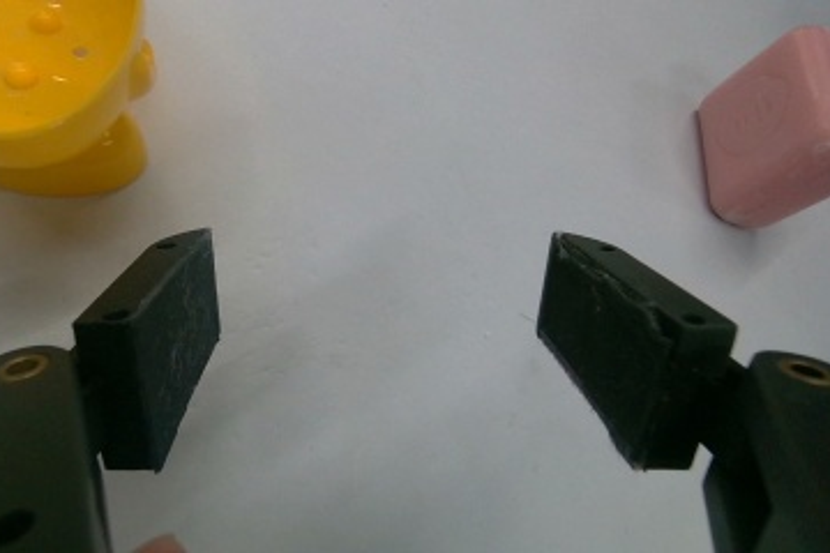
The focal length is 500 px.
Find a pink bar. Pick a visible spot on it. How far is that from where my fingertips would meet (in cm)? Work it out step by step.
Where the fingertips would meet: at (370, 255), depth ≈ 10.8 cm
Pink bar: at (775, 127), depth ≈ 20.1 cm
Ahead = object depth - fingertip depth = 20.1 - 10.8 = 9.3 cm
Right of the fingertips ≈ 16.9 cm
Down from the fingertips ≈ -5.6 cm
Distance = sqrt(ahead^2 + right^2 + down^2) = sqrt(9.3^2 + 16.9^2 + (-5.6)^2) = 20.1 cm
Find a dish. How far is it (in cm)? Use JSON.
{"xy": [21, 79], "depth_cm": 13.2}
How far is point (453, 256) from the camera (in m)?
0.174
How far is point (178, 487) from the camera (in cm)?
12.1
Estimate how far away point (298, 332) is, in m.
0.146
